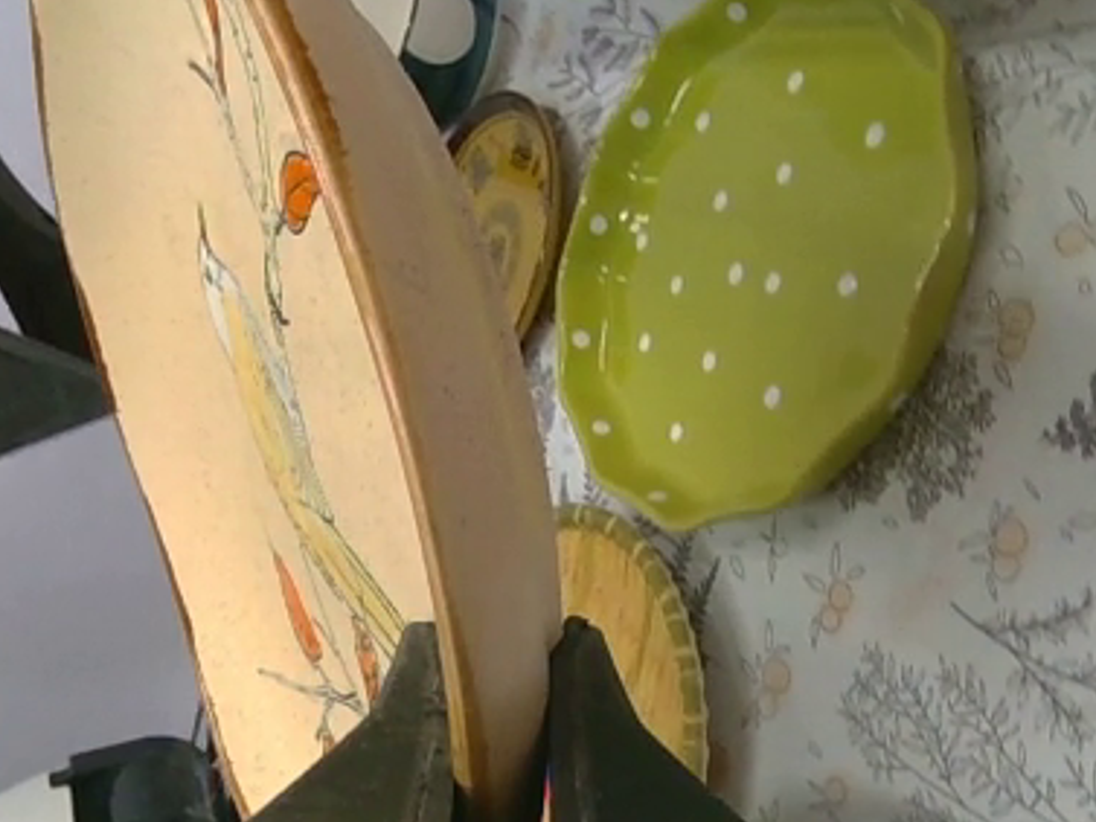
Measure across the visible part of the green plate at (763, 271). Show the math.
Real size: about 18.7 cm
Edges: (611, 488), (920, 7)
Size in the image = sqrt((920 - 611)^2 + (488 - 7)^2) = 572 px
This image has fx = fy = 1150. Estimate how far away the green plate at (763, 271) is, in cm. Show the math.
Depth = focal length * real size / size in the image = 1150 * 18.7 / 572 = 37.6 cm
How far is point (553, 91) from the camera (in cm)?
54.3
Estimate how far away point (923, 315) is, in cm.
31.1
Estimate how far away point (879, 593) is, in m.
0.336
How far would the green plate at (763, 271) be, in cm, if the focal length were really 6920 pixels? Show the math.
Depth = focal length * real size / size in the image = 6920 * 18.7 / 572 = 226.2 cm
